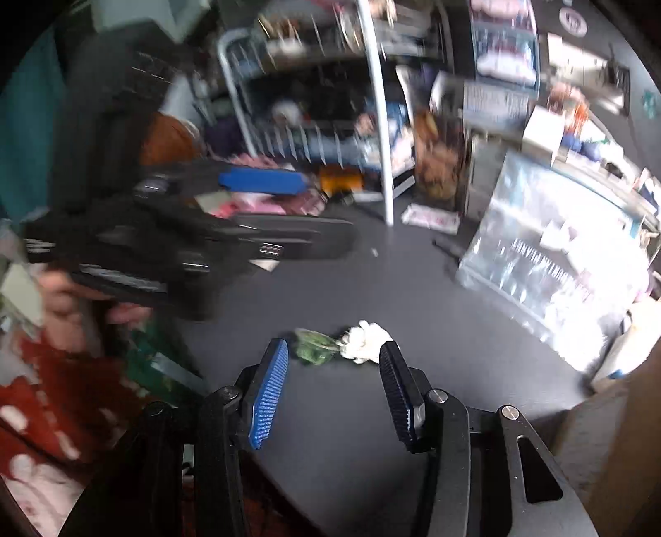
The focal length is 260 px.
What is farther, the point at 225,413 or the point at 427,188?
the point at 427,188

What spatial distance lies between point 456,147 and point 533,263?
0.188 metres

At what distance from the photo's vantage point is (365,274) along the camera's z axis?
305 mm

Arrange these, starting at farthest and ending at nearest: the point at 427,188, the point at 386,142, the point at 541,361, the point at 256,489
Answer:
the point at 427,188
the point at 386,142
the point at 541,361
the point at 256,489

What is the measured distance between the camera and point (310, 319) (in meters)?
0.274

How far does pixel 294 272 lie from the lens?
0.330 meters

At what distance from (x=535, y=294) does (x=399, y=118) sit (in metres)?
0.289

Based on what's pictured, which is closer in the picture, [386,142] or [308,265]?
[386,142]

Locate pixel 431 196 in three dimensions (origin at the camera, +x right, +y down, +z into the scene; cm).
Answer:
(16.4, -11.9, 38.4)

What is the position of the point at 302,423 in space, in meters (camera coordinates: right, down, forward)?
(-0.024, 0.136, 0.195)

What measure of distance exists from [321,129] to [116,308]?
355 millimetres

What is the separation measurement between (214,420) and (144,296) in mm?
57

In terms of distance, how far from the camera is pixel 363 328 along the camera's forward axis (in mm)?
223

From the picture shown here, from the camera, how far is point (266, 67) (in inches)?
12.78

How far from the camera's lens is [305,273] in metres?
0.325

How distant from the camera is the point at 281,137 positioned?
42.8 centimetres

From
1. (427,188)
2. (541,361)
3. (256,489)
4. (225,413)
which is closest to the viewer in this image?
(225,413)

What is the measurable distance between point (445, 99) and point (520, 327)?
323mm

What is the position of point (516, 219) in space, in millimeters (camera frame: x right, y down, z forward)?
(206, -57, 225)

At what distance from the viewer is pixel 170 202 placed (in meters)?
0.094

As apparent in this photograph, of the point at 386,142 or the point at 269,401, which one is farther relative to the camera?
the point at 386,142

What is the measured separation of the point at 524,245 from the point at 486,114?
17.4cm

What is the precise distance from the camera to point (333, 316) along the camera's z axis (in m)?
0.271
